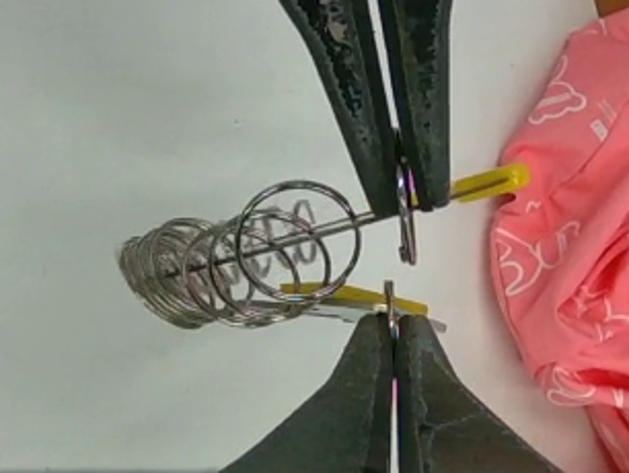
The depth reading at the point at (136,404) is 329 mm.
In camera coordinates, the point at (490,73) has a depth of 443 mm.
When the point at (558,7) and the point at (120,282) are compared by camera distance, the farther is the point at (558,7).
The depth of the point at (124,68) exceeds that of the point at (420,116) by 222 mm.
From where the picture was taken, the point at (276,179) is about 369 mm away.
